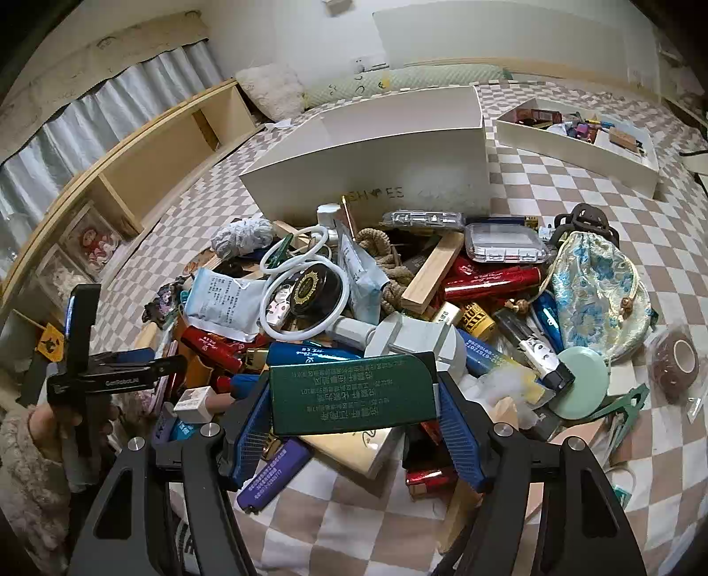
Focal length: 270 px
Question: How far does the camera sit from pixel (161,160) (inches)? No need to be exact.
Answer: 31

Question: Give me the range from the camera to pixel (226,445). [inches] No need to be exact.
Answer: 3

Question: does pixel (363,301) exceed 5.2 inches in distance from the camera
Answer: yes

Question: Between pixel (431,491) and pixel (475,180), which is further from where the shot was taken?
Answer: pixel (475,180)

